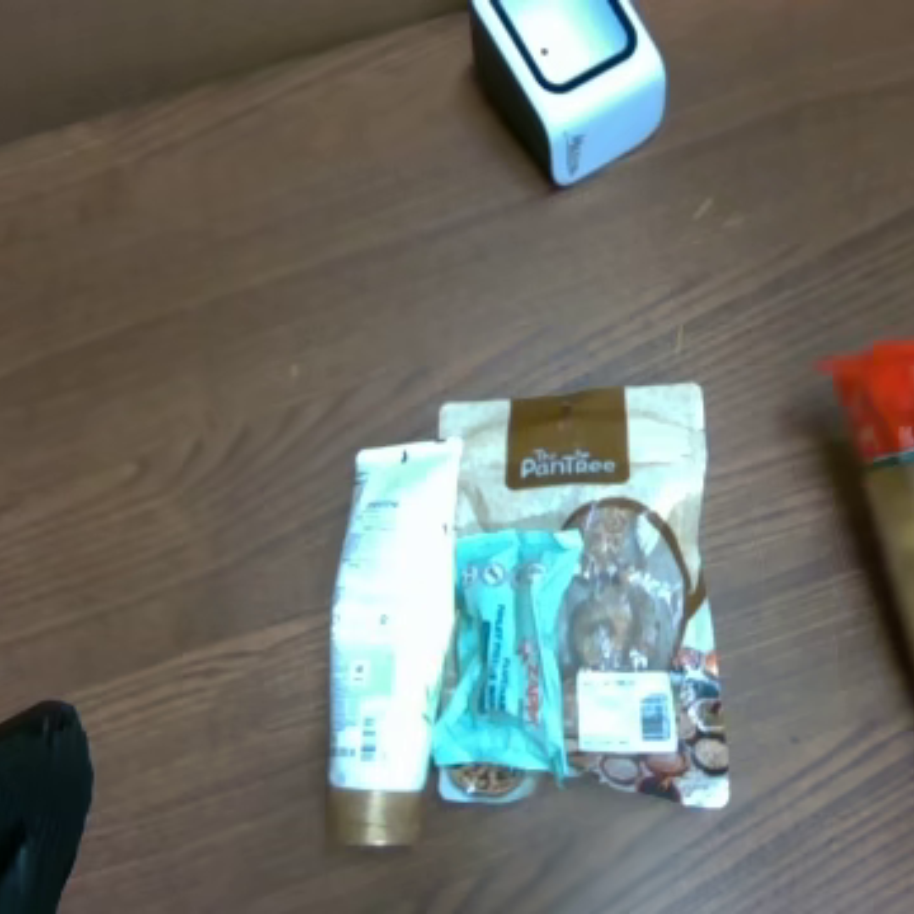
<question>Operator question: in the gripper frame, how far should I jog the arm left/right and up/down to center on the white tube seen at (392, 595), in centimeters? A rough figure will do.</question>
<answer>left: 6 cm and down: 19 cm</answer>
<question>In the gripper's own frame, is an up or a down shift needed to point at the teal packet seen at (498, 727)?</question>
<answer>down</answer>
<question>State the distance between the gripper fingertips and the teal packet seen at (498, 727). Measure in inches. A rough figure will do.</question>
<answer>~13 in</answer>
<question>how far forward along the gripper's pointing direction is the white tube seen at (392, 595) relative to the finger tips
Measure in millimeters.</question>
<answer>~297 mm</answer>
